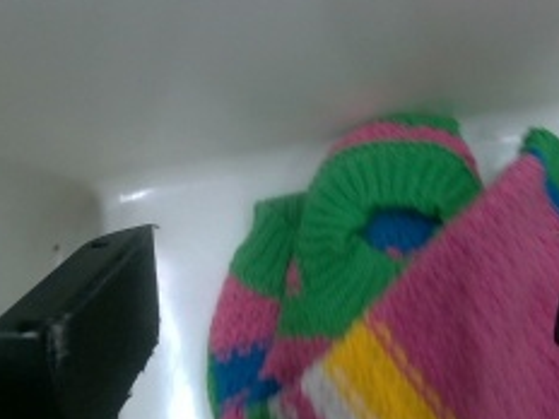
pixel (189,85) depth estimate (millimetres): 144
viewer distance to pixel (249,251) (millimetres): 169
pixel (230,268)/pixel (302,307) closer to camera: pixel (302,307)
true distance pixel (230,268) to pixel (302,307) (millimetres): 33
